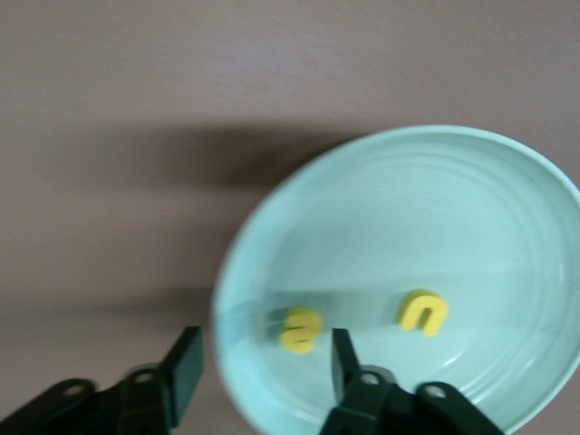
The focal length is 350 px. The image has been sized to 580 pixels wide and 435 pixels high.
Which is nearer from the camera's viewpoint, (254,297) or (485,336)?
(254,297)

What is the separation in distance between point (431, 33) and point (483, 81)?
3.5 centimetres

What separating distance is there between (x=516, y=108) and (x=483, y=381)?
0.16 meters

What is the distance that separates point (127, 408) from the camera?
0.10 metres

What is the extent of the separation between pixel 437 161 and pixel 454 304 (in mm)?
86

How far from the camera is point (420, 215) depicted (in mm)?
186

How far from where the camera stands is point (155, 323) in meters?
0.20

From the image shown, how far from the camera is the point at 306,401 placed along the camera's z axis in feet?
0.69

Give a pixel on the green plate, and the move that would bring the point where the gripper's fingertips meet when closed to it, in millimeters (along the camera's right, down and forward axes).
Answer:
(471,181), offset (103, -79, 15)

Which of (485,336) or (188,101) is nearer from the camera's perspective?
(188,101)

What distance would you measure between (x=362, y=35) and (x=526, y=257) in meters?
0.15

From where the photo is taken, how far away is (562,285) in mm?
190

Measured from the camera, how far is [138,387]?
4.30 inches

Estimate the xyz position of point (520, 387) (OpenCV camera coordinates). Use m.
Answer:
(0.134, 0.099, 0.204)

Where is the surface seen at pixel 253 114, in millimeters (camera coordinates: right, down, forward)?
(-19, -51, 170)

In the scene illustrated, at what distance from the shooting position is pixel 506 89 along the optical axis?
0.566ft

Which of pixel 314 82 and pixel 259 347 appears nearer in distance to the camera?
pixel 314 82

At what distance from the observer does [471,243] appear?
7.57 inches
